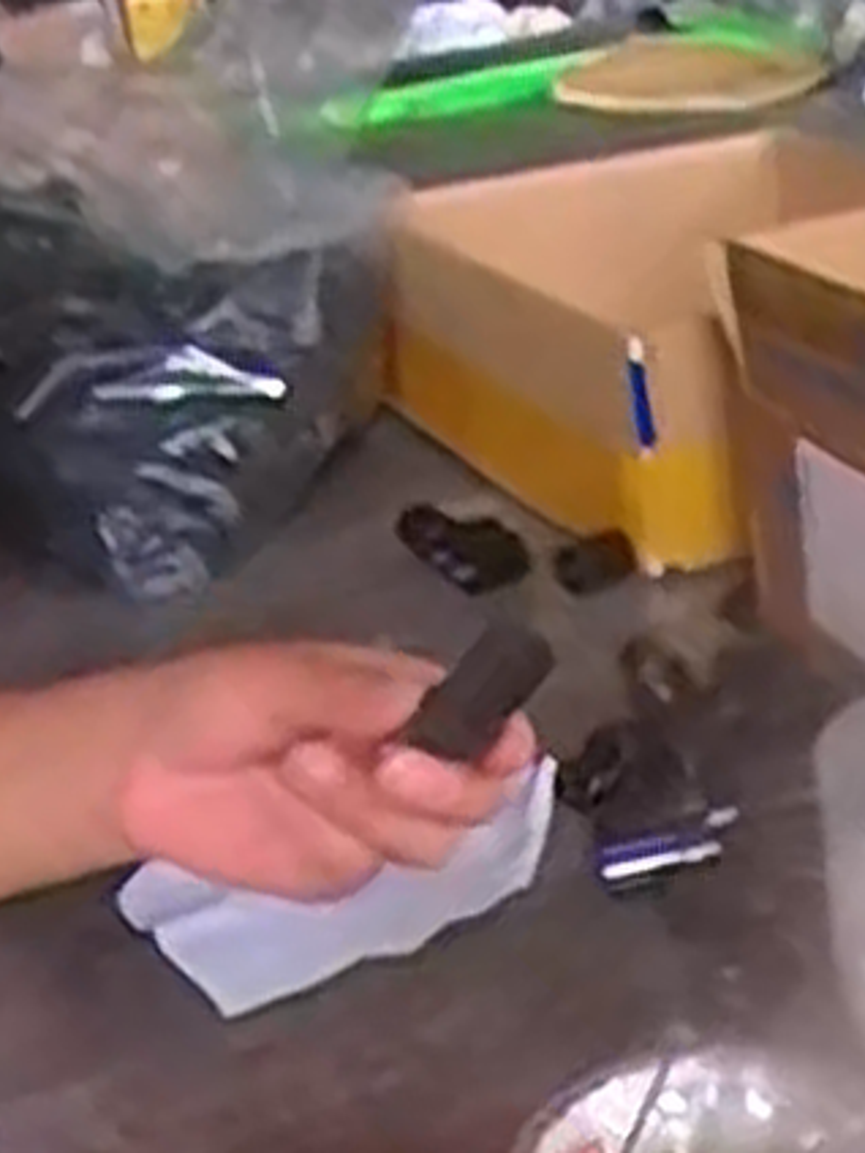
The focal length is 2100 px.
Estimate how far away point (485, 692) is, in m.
0.555
